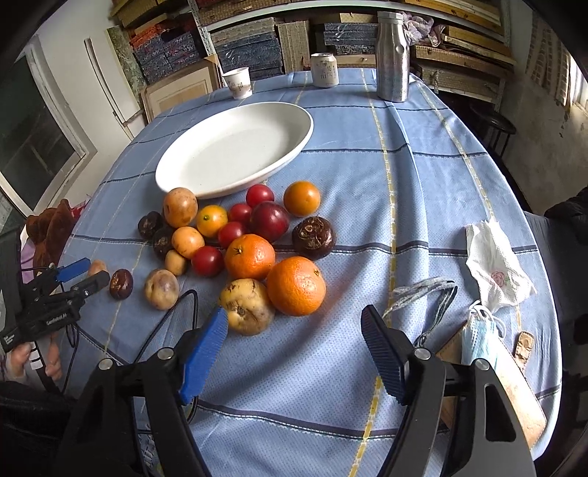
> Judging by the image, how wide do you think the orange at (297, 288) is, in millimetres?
42
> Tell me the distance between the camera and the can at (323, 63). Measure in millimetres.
385
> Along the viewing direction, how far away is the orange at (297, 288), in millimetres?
155
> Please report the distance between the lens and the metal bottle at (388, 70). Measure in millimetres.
317
